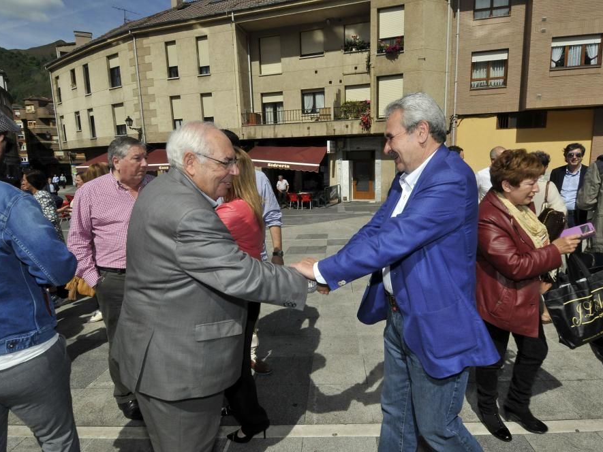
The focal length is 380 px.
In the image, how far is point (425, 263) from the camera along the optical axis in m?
1.86

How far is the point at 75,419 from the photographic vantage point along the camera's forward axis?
310cm

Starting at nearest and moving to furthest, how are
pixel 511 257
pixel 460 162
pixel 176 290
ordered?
pixel 176 290, pixel 460 162, pixel 511 257

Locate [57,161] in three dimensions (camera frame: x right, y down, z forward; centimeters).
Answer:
(-4142, -1096, 6703)

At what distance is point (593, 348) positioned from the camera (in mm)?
3805

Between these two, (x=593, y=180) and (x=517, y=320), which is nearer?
(x=517, y=320)

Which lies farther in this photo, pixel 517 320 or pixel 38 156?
pixel 38 156

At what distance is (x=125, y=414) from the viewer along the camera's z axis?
3.09 m

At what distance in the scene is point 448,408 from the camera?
195 centimetres

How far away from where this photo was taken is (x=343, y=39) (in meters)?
20.8

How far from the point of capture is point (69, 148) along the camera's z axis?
2913cm

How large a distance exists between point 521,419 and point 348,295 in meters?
3.20

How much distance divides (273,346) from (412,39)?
1860 centimetres

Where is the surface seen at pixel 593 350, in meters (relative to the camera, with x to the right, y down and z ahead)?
(2.95, 1.26, 3.77)

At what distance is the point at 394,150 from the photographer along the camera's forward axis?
206 cm

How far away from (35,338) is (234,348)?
2.85 ft

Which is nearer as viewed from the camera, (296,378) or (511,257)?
(511,257)

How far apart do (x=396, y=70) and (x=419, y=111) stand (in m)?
19.0

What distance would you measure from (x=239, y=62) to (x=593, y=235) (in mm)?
21383

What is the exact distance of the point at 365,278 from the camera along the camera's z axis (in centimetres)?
677

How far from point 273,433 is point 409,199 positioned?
1.99m

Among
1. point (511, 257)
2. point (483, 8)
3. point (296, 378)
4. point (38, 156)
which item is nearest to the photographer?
point (511, 257)

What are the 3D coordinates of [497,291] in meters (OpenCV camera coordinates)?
(1.32, 0.44, 2.53)
